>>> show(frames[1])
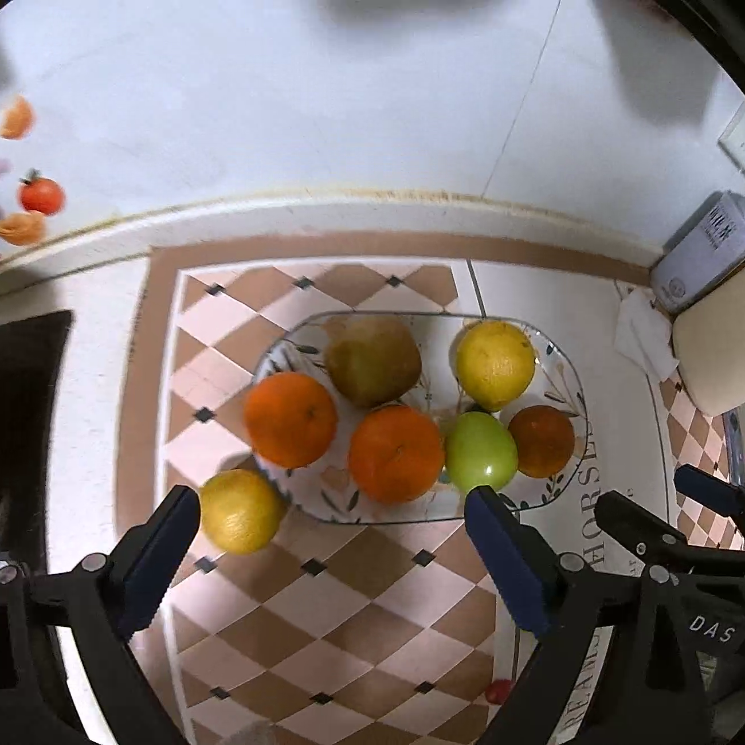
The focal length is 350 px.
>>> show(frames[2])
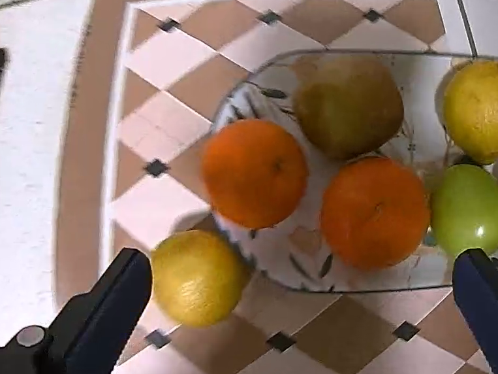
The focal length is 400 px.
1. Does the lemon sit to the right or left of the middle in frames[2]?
right
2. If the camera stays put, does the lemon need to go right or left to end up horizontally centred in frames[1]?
left
